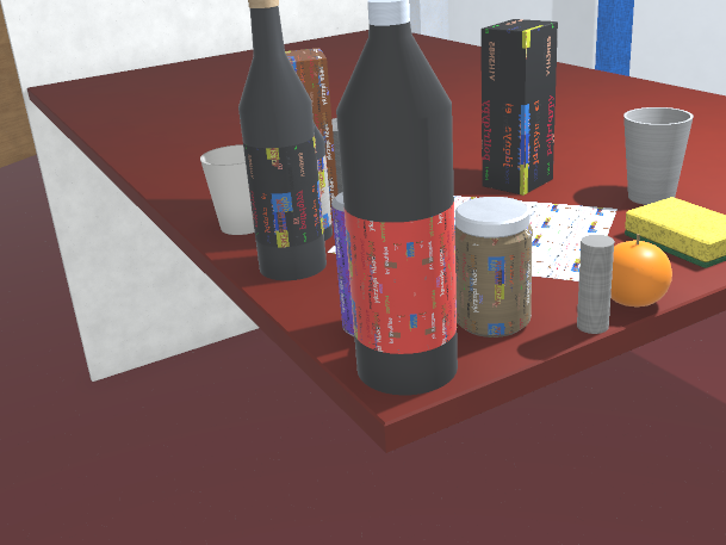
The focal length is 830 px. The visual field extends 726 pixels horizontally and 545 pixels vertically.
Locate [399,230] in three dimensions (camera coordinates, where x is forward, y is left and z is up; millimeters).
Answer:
(630, -28, 32)

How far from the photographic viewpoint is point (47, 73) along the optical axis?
1957mm

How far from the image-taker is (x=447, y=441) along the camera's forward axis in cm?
195.3

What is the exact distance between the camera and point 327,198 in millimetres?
987

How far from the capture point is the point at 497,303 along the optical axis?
0.747 meters

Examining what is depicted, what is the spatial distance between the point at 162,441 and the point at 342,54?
1046 mm

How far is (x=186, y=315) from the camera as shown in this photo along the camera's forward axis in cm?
236.9

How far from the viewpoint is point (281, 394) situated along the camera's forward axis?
2.178 m

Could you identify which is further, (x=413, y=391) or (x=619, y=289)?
(x=619, y=289)

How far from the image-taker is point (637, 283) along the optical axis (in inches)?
30.28

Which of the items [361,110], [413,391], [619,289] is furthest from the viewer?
[619,289]

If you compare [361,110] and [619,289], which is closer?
[361,110]

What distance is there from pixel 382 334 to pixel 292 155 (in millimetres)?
259

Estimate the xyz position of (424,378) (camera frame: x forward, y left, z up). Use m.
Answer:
(0.689, -0.051, -0.087)

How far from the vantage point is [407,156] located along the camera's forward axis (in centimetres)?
60.5

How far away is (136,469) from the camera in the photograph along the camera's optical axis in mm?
1934

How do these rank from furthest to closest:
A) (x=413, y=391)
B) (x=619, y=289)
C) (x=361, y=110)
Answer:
1. (x=619, y=289)
2. (x=413, y=391)
3. (x=361, y=110)

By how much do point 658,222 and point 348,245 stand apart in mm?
411

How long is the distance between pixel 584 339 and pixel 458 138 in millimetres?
646

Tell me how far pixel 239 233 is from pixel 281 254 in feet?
0.517

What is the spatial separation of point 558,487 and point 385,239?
1314 millimetres

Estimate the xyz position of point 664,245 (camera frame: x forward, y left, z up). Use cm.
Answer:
(90.6, -32.6, 3.0)
